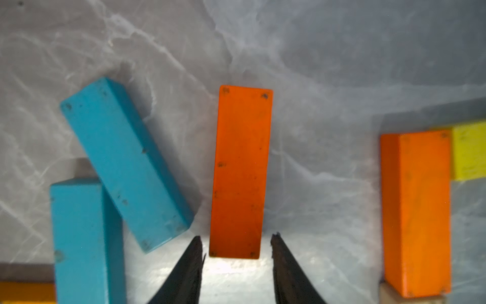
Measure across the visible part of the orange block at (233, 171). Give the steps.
Real size ~ 2.7 cm
Edges: (214, 170), (266, 174)
Size in the image = sqrt((266 - 214)**2 + (174 - 170)**2) = 52 px
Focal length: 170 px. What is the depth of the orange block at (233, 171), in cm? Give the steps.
Depth = focal length * real size / size in the image = 170 * 2.7 / 52 = 8.8 cm
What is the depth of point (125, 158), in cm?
9.4
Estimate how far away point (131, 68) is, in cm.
10.7
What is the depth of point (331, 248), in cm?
11.3
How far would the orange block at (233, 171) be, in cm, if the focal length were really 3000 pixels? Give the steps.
Depth = focal length * real size / size in the image = 3000 * 2.7 / 52 = 155.8 cm
